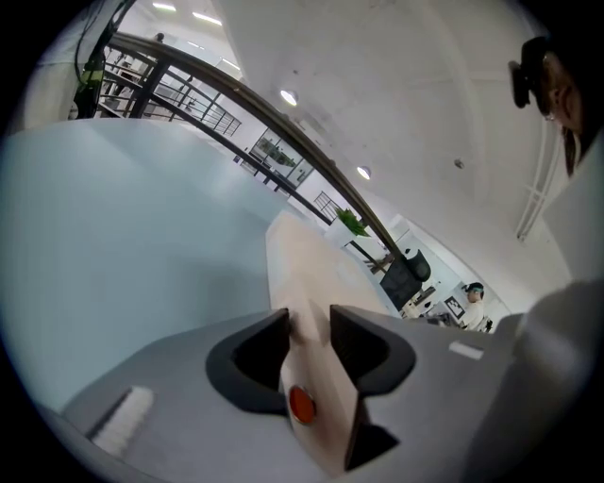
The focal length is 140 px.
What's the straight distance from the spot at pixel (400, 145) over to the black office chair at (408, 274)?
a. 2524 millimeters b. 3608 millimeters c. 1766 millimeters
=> b
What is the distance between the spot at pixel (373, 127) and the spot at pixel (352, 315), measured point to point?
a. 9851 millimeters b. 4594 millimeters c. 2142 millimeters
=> b
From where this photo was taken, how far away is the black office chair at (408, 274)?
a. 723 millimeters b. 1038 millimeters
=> b
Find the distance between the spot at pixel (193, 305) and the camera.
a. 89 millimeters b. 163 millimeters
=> a
